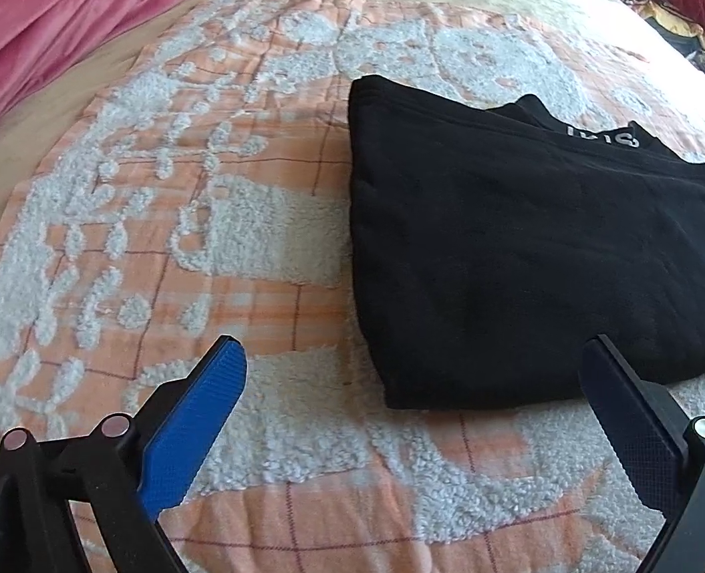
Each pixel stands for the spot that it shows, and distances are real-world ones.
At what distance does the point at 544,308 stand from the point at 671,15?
1.810m

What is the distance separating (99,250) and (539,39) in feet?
1.908

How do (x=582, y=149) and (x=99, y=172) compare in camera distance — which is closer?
(x=99, y=172)

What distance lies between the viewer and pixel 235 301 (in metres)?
0.208

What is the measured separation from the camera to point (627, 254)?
21.5cm

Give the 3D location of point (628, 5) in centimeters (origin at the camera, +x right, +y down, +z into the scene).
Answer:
(102.5, -104.7, 102.0)

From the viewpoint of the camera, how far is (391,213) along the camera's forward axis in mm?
212

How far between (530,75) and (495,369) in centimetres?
37.1

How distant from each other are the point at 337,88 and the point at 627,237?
0.259 meters

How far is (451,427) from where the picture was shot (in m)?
0.176

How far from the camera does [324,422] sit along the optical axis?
0.175 metres

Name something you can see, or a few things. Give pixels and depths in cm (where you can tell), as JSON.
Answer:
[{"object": "black folded garment", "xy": [544, 238], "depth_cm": 21.3}, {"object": "pink blanket", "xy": [9, 25]}, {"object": "orange-and-white blanket", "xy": [197, 270], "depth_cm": 21.5}]

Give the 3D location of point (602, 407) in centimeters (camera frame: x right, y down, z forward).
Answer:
(6.3, 3.4, 9.0)

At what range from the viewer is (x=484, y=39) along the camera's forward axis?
16.87 inches

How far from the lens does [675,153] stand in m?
0.311

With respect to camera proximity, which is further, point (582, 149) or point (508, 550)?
point (582, 149)

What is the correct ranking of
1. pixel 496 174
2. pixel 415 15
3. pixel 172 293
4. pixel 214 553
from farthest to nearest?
pixel 415 15
pixel 496 174
pixel 172 293
pixel 214 553

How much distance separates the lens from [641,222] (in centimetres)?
23.5
